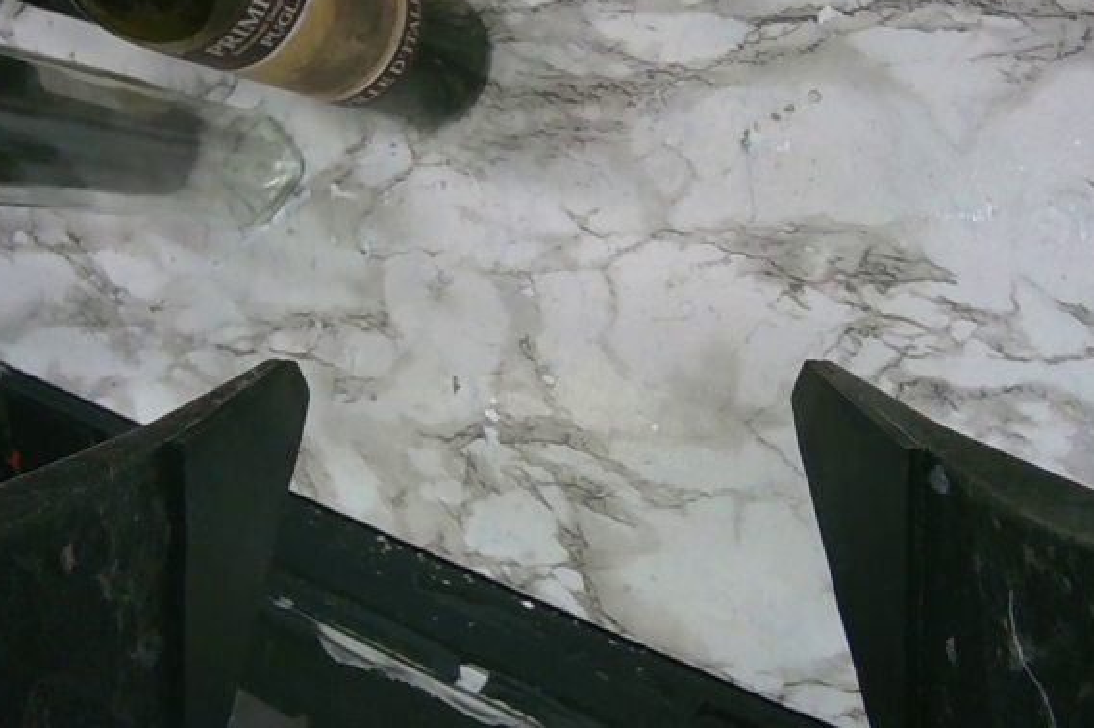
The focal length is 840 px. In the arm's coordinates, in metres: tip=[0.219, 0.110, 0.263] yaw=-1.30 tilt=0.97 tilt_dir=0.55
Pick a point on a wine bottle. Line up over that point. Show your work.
Wine bottle: at (35, 131)
Where the gripper would land: (777, 336)
Gap right in the picture ~ -0.281 m
Gap up in the picture ~ 0.088 m
Picture right, in the arm's axes = (cos(yaw), sin(yaw)) = (cos(-1.30), sin(-1.30)) = (0.267, -0.964)
Picture up, in the arm's axes = (-sin(yaw), cos(yaw)) = (0.964, 0.267)
Move = gap right * picture right + gap up * picture up = -0.281 * (0.267, -0.964) + 0.088 * (0.964, 0.267) = (0.010, 0.294) m
Target = tip + move = (0.219, 0.110) + (0.010, 0.294) = (0.229, 0.404) m
Distance to move = sqrt(0.010**2 + 0.294**2) = 0.294 m
Already lined up (within 0.02 m)? 0.294 >= 0.02, so no
